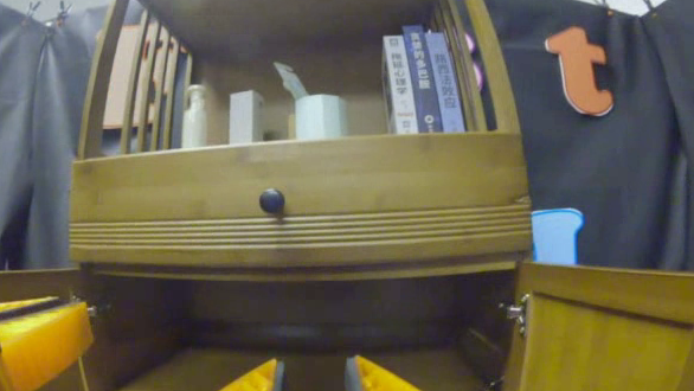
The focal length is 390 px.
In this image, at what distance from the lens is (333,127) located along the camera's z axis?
2.050 feet

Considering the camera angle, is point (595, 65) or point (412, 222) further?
point (595, 65)

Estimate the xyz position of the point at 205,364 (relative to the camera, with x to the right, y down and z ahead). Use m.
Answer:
(-0.250, 0.349, 0.598)

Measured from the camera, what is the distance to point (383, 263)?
1.334 ft

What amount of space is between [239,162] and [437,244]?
9.56 inches

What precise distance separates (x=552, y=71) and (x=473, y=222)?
0.958 metres

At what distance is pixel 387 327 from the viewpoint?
719 millimetres

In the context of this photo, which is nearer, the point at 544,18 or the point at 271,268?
the point at 271,268

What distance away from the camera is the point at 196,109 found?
2.419 feet

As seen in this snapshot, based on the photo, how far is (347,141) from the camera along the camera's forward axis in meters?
0.428

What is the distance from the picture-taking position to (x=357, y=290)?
0.735 meters

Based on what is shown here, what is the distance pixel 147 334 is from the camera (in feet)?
1.799

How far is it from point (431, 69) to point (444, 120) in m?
0.143

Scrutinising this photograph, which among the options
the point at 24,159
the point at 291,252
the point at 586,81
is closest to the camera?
the point at 291,252

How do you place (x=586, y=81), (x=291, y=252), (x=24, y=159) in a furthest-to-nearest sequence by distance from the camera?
(x=586, y=81) → (x=24, y=159) → (x=291, y=252)

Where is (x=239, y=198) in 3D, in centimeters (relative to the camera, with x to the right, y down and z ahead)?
(-11.9, 0.3, 41.2)

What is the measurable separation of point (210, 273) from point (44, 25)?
1.299 meters

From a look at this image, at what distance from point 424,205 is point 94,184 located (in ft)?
1.360

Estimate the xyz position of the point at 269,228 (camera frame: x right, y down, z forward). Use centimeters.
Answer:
(-8.3, 4.0, 40.4)

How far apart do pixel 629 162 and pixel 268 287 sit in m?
1.056

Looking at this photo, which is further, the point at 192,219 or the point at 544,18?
the point at 544,18

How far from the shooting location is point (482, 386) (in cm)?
47.5

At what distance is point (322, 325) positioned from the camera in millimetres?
722
